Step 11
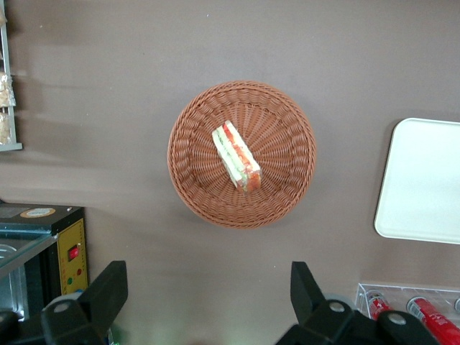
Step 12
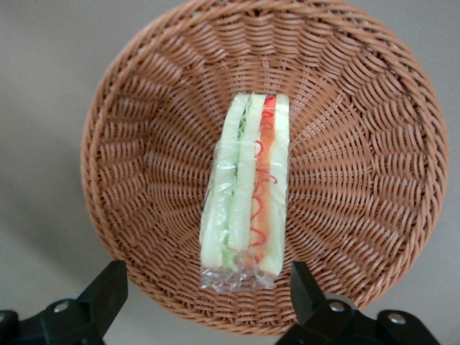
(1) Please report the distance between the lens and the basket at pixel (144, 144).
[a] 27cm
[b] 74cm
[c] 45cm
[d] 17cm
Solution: [a]
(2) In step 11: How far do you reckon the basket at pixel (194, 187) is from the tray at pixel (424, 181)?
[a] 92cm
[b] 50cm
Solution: [b]
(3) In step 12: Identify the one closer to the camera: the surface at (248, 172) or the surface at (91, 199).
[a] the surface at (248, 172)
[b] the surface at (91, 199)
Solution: [a]
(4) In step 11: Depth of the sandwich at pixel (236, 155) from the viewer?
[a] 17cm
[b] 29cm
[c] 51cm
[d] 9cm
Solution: [c]
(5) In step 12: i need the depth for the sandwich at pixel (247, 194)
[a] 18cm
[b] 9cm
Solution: [a]
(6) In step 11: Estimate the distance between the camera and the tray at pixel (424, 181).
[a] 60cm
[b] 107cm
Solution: [a]
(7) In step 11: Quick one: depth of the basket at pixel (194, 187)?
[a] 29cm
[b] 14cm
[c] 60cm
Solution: [c]
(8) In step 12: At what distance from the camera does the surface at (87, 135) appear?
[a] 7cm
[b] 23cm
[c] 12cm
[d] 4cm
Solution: [b]
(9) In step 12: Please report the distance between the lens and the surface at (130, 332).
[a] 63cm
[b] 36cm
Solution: [b]
